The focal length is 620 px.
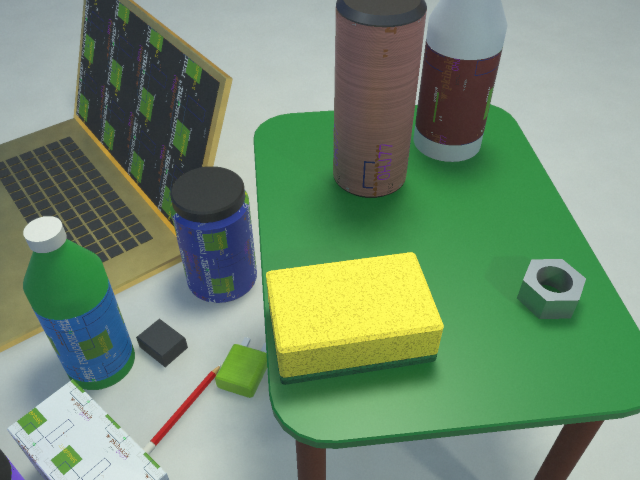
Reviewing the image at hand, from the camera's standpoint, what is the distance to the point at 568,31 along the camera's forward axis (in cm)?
114.5

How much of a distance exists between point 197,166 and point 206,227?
0.362ft

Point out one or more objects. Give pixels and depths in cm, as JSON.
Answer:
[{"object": "can", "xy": [375, 92], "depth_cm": 37.3}, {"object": "pencil", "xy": [180, 411], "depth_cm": 58.8}]

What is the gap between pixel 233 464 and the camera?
0.56 meters

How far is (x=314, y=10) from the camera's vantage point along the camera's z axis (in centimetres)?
120.9

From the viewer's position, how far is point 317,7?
1.22m

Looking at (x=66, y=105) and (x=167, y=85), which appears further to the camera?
(x=66, y=105)

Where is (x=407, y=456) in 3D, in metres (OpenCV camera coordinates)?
(0.080, 0.197, 0.564)

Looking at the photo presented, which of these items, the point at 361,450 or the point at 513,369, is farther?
the point at 361,450

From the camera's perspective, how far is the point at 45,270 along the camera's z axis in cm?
51.1

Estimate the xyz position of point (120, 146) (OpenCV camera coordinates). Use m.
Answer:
(-0.265, -0.124, 0.824)

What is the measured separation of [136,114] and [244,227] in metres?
0.26

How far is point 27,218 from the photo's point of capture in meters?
0.77

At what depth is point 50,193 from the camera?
80.4 centimetres

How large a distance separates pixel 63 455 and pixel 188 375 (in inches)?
6.28

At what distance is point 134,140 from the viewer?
0.79m

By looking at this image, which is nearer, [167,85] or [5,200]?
[167,85]

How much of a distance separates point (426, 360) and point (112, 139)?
638mm
